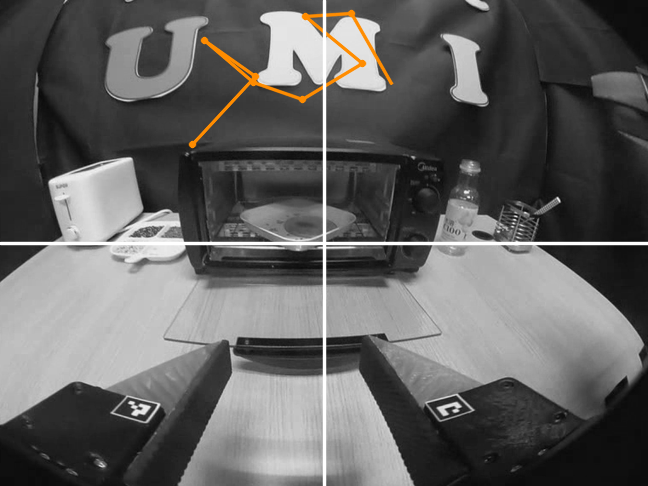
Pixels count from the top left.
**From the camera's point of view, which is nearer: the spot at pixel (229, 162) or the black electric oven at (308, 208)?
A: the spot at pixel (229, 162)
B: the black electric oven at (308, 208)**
A

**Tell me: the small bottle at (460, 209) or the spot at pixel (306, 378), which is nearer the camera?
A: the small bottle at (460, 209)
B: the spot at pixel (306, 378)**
B

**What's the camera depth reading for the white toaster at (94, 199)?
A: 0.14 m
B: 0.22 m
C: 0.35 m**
C

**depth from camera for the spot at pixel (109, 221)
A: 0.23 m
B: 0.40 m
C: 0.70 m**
B

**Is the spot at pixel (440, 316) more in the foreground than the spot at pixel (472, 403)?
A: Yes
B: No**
B

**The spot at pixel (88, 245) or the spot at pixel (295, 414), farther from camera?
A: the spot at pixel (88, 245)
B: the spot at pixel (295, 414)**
A

